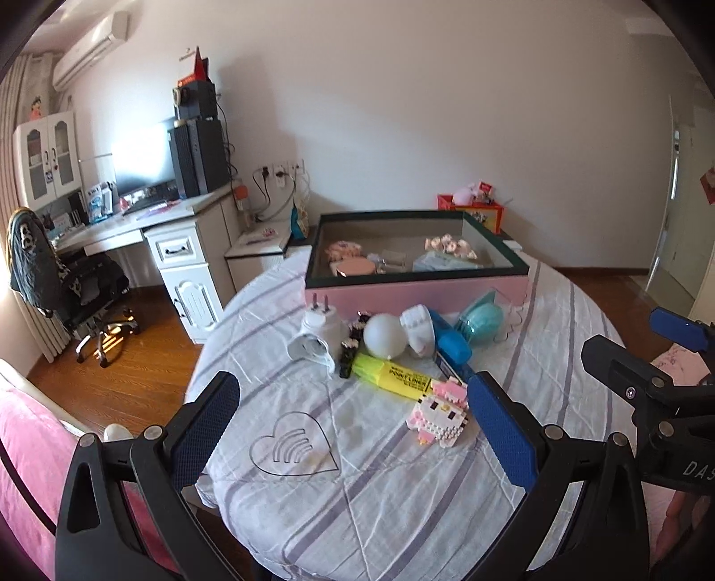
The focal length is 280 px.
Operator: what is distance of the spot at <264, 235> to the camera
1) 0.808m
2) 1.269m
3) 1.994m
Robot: 2
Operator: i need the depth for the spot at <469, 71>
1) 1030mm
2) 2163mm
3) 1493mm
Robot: 1
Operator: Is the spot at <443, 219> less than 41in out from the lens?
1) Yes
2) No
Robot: 1
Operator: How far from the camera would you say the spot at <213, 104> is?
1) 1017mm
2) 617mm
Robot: 1
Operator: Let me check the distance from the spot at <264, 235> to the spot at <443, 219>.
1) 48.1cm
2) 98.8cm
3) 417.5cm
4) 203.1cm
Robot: 2
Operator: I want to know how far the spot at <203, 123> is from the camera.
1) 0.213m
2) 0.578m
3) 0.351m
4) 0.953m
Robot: 4
